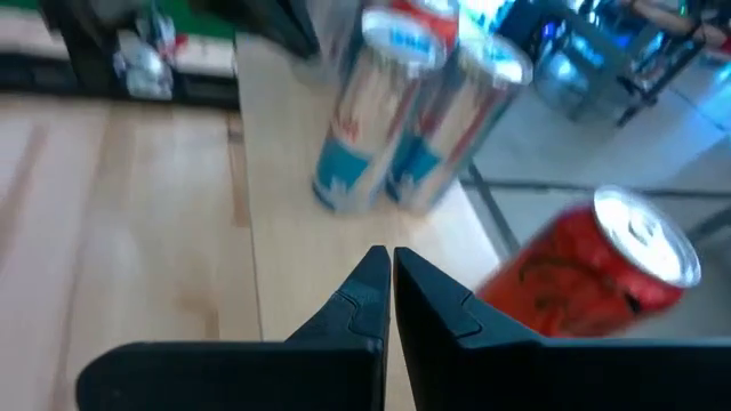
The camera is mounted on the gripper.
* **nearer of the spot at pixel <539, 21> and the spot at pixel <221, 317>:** The spot at pixel <221, 317>
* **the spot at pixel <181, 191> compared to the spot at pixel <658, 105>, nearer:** The spot at pixel <181, 191>
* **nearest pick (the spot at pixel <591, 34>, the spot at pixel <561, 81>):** The spot at pixel <591, 34>
